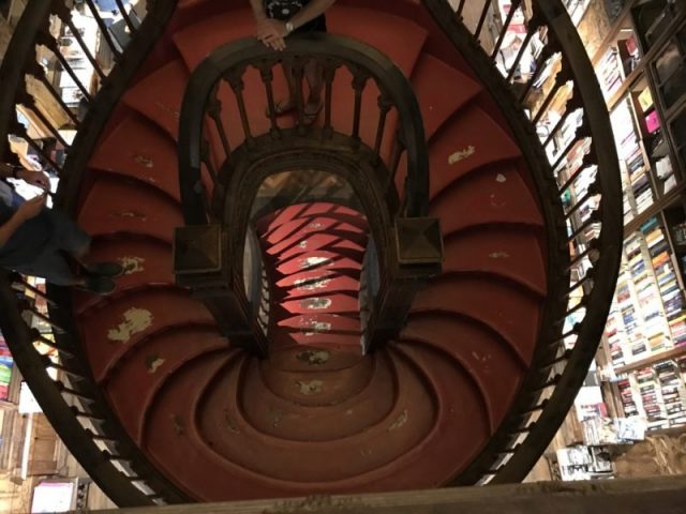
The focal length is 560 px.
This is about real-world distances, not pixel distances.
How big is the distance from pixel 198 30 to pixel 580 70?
2.12 meters

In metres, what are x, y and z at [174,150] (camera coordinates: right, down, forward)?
(-0.99, -0.62, 3.26)

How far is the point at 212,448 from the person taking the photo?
3.04 metres

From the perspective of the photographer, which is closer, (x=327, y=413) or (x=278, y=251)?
(x=327, y=413)

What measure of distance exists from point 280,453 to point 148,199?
1.63 metres

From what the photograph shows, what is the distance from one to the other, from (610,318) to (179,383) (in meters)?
3.49

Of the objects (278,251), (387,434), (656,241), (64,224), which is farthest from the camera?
(278,251)

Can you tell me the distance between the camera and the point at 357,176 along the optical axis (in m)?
3.16

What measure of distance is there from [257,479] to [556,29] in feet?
8.55

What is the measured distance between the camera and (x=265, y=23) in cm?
203

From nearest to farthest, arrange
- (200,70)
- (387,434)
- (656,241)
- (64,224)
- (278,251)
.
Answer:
(200,70)
(64,224)
(387,434)
(656,241)
(278,251)

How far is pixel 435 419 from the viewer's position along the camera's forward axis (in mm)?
3137

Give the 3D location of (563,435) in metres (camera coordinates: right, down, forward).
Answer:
(2.03, 1.64, 5.14)

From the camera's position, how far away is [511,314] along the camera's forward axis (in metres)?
3.21

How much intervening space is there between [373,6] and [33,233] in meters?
2.31

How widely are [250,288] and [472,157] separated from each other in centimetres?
200

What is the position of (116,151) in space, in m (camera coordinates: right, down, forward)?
(-1.31, -0.61, 3.22)

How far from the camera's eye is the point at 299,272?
16.1 feet

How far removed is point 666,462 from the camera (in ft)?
11.8

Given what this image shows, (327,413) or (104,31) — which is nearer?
(104,31)

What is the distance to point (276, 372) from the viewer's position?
3.70 meters

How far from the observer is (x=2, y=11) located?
4.21m

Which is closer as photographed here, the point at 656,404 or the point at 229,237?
the point at 229,237
